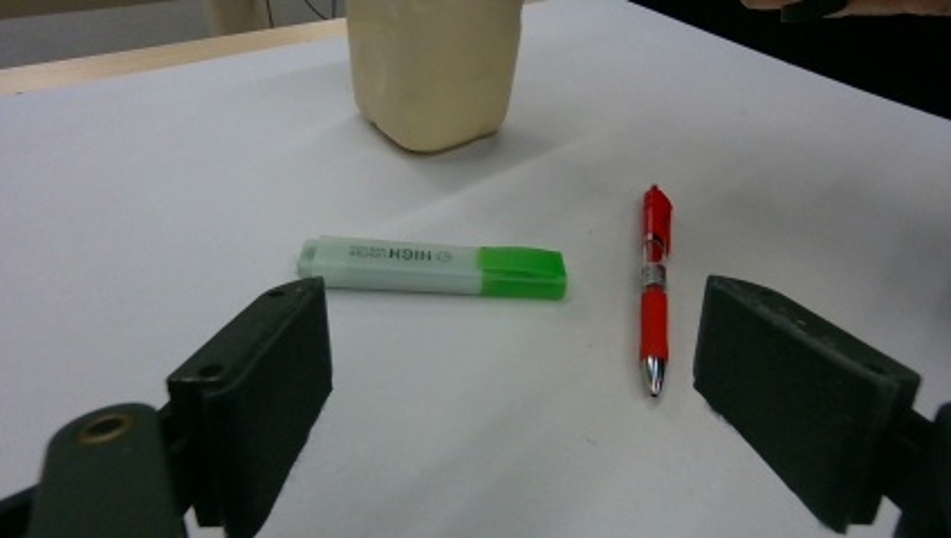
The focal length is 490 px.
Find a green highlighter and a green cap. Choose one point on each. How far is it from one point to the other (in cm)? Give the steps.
Green highlighter: pixel (357, 263), depth ≈ 21.6 cm
Green cap: pixel (523, 272), depth ≈ 22.3 cm
Difference across the image ≈ 7.4 cm
Depth difference = 22.3 - 21.6 = 0.7 cm
Straight-line distance = sqrt(difference across the image^2 + depth difference^2) = sqrt(7.4^2 + 0.7^2) = 7.4 cm
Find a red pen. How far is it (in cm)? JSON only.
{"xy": [658, 207], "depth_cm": 27.5}
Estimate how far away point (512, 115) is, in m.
0.358
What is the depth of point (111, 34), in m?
1.793
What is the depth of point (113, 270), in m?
0.215
